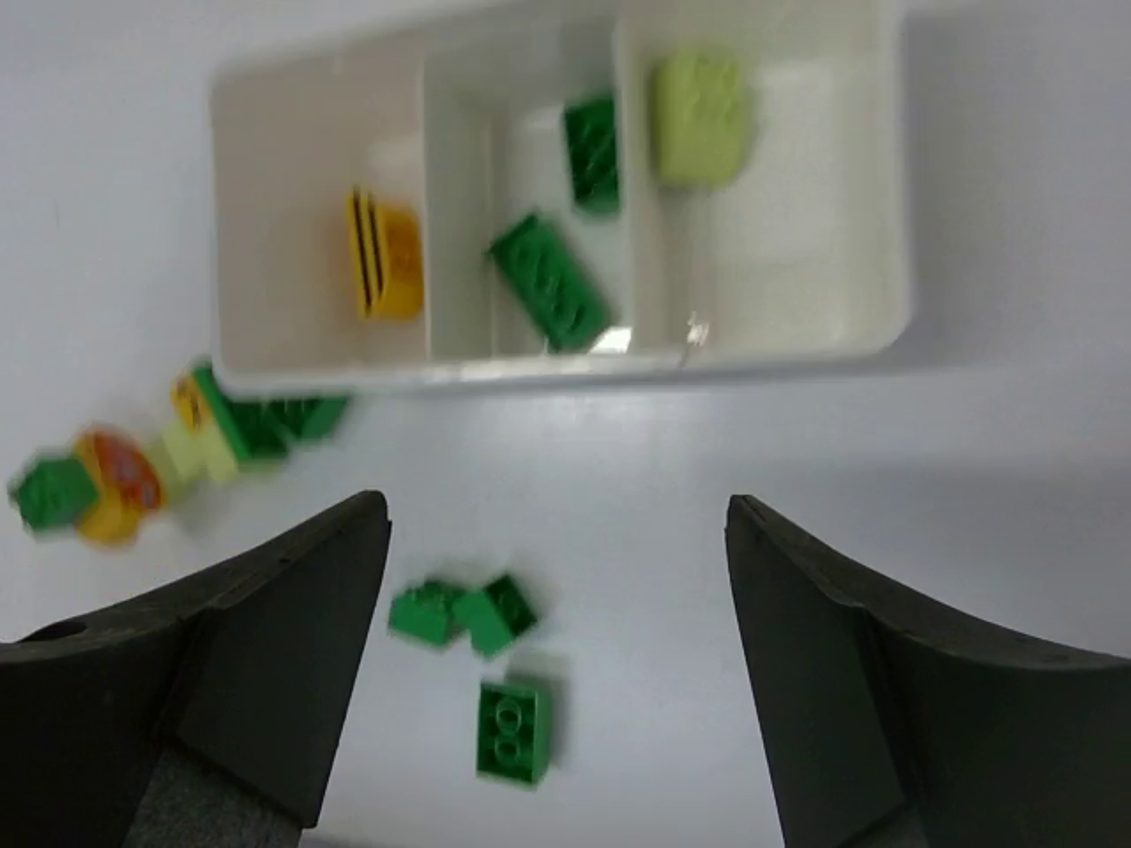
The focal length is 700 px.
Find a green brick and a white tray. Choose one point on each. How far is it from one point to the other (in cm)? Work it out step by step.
Green brick: at (513, 751), depth ~ 33.2 cm
White tray: at (774, 269), depth ~ 30.5 cm
Difference across the image ~ 25.5 cm
Depth difference = 33.2 - 30.5 = 2.7 cm
Straight-line distance = sqrt(difference across the image**2 + depth difference**2) = sqrt(25.5**2 + 2.7**2) = 25.6 cm
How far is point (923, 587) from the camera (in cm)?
29.0
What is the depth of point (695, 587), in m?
0.321
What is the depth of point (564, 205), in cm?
33.4
